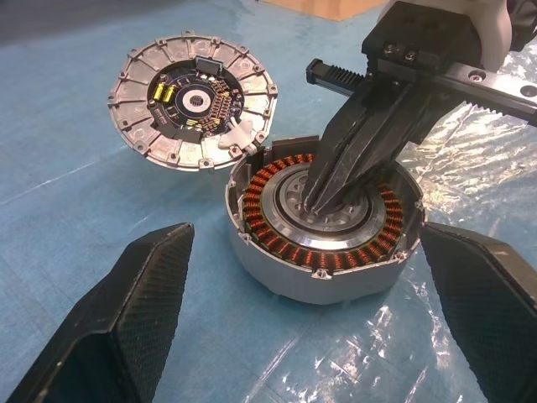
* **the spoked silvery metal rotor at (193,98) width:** 8.5 centimetres
